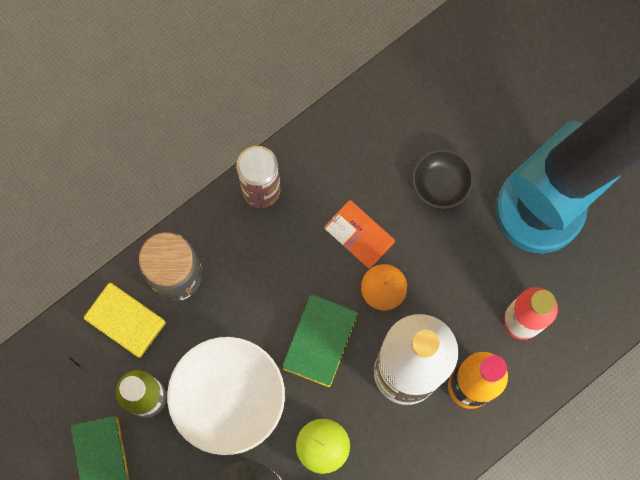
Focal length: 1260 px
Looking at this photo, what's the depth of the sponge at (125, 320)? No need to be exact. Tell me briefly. Maybe 1.7 m.
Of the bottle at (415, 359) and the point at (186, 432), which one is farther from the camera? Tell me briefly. the point at (186, 432)
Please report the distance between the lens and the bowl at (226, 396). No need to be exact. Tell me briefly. That's 1.7 m.
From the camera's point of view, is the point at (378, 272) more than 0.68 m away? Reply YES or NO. YES
